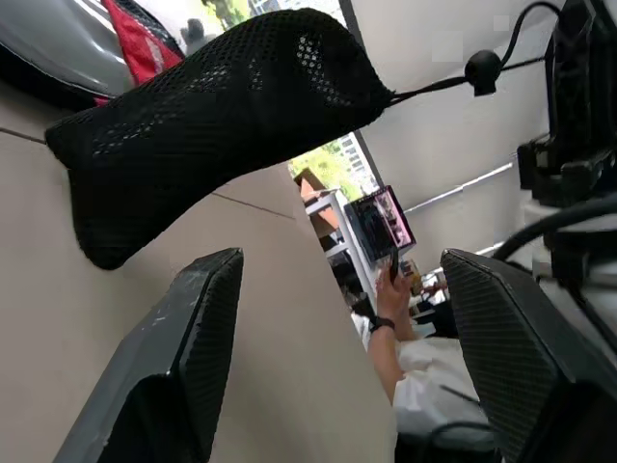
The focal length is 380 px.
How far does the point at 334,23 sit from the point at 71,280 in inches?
6.70

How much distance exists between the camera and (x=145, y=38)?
320mm

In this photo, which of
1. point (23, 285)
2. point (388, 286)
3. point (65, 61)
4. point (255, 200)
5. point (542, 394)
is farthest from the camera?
point (388, 286)

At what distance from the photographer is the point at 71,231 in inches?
7.45

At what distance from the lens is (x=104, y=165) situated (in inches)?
7.01

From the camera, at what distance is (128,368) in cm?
6.0

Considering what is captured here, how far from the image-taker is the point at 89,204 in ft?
0.608

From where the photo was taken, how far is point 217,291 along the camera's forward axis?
0.077m

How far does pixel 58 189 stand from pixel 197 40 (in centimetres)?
28.8

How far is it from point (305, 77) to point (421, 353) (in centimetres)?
76.7

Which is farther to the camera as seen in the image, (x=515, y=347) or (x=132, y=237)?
(x=132, y=237)

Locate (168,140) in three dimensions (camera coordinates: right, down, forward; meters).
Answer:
(-0.064, -0.042, 0.174)

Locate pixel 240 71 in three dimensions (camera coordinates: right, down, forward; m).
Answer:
(-0.030, -0.071, 0.170)

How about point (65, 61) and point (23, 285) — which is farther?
point (65, 61)

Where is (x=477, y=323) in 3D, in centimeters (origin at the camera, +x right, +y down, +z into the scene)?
(3.7, 2.0, 8.3)

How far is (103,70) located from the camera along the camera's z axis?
0.257m

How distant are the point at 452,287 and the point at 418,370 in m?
0.751

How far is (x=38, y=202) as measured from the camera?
17.9cm

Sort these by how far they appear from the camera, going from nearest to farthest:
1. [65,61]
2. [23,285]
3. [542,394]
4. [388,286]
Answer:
[542,394], [23,285], [65,61], [388,286]

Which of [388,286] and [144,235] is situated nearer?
[144,235]

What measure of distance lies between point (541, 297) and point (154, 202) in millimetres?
166

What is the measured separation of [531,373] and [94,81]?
0.280 metres

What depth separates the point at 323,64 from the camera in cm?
17.3
